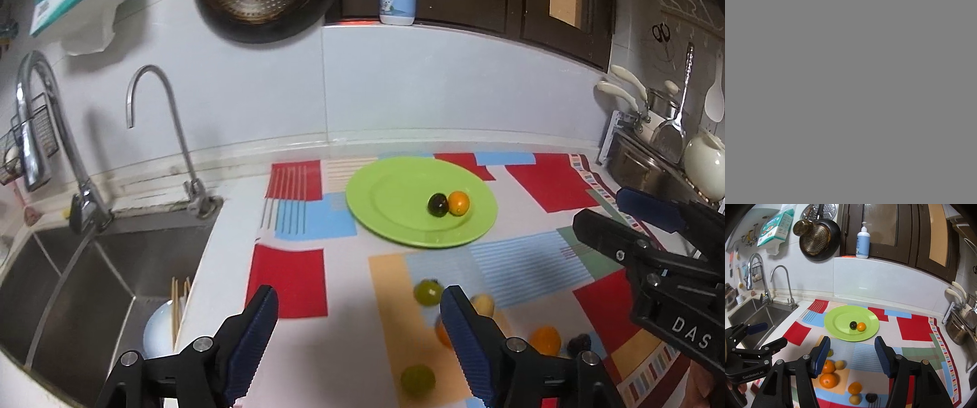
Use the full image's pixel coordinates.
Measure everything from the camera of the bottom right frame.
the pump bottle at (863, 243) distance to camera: 341 millimetres
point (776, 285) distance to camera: 538 millimetres
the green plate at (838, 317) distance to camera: 413 millimetres
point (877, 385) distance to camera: 191 millimetres
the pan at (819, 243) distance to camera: 323 millimetres
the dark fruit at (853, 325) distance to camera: 346 millimetres
